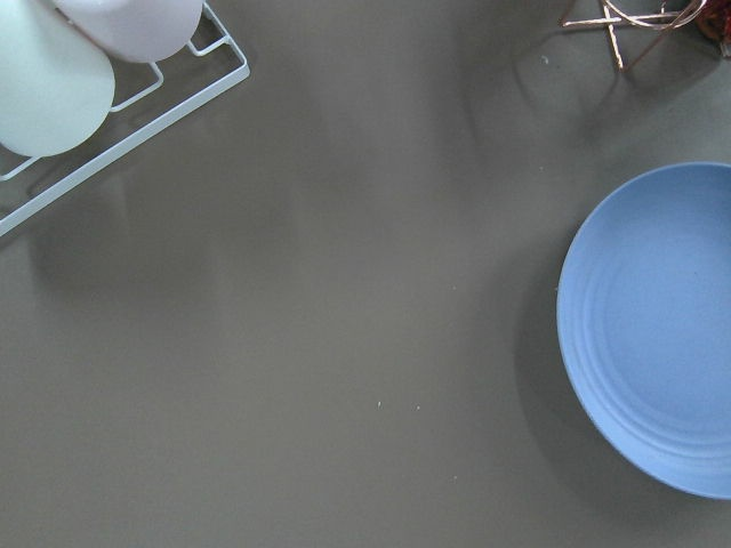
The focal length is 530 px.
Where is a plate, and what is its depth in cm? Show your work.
Pixel: (643, 307)
Edge pixels: (644, 174), (644, 470)
Span in pixels = 470 - 174 = 296 px
True span ~ 20.2 cm
Distance = focal length * true span / span in pixels = 530 * 20.2 / 296 = 36.2 cm
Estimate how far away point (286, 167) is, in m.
0.383
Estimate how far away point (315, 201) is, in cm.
38.0
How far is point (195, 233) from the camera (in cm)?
37.2
